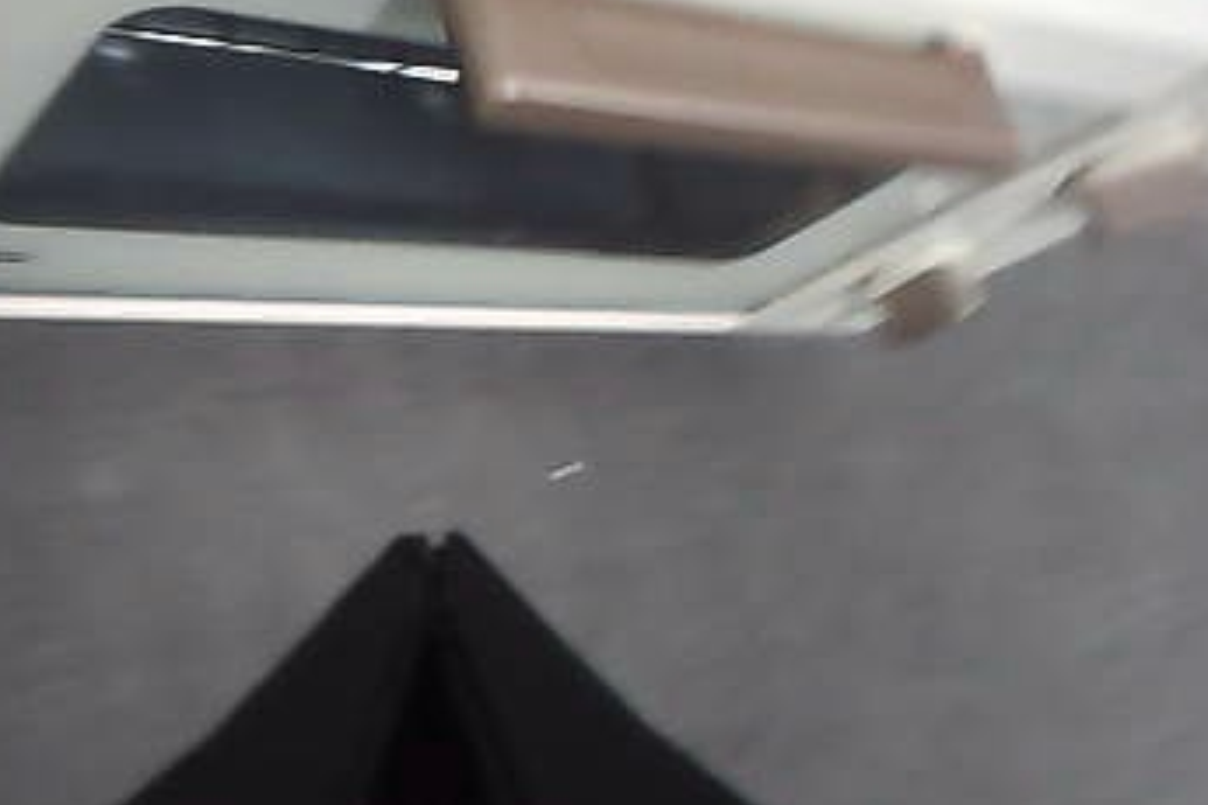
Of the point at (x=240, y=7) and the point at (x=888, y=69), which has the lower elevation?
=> The point at (x=240, y=7)
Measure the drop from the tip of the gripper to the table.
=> 25.0 cm
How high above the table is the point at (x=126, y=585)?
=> 0.0 cm
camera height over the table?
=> 35.2 cm
